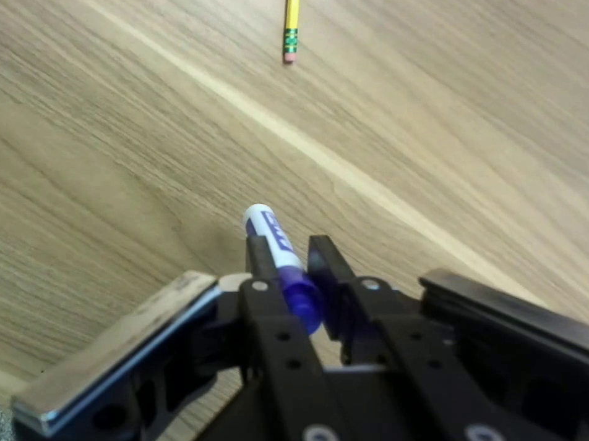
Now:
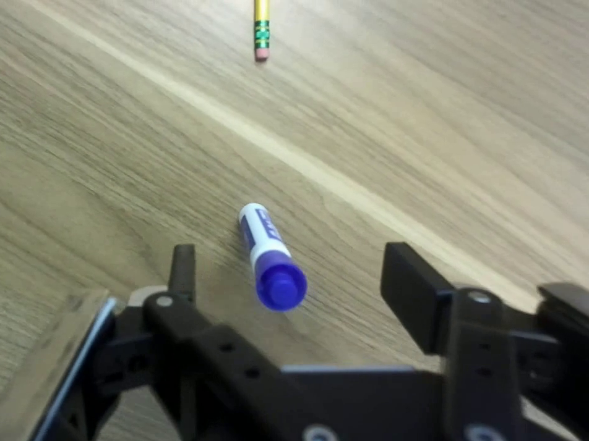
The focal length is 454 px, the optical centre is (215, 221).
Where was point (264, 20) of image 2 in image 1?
[293, 28]
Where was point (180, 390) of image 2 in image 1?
on the gripper
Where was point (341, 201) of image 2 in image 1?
[347, 187]
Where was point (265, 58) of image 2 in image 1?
[291, 61]
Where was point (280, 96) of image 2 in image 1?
[302, 94]
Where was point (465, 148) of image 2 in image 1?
[453, 144]
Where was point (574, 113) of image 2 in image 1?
[543, 118]
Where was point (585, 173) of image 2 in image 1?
[547, 169]
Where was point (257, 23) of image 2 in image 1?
[287, 30]
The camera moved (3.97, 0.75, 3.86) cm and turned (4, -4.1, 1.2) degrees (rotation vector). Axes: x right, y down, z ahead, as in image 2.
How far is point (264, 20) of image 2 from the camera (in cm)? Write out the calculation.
In image 1: (293, 28)
Lens distortion: small
Corrected for the turn = (293, 28) rotated by (-4, 4.1, -1.2) degrees = (321, 60)
Parallax in x = 321 - 264 = 57 px
Pixels from centre = 321 - 215 = 106 px
Depth = (focal length × move right - pixels from centre × move ahead) / parallax = (454 × 3.97 - 106 × 3.86) / 57 = (1802.38 - 409.16) / 57 = 1393.22 / 57 = 24.4 cm
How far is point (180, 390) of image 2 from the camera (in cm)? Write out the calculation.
In image 1: it moves with the camera, so can't triangulate
Depth by eye ≈ 9.4 cm
